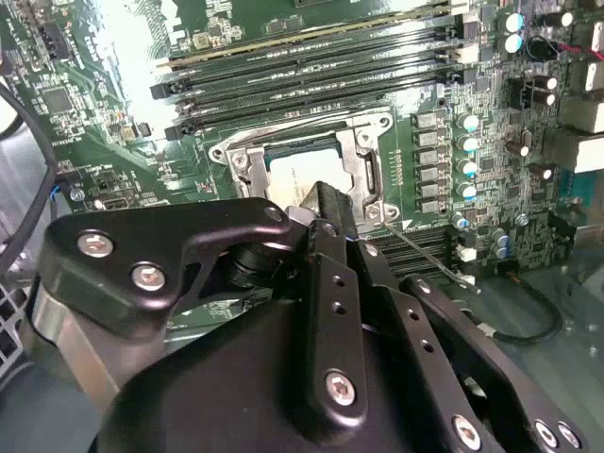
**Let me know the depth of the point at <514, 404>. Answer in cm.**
8.4

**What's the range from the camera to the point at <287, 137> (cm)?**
20.7

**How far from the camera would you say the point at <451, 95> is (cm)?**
20.3

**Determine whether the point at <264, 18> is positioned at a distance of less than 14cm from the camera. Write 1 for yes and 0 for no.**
0

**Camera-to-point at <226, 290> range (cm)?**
10.5

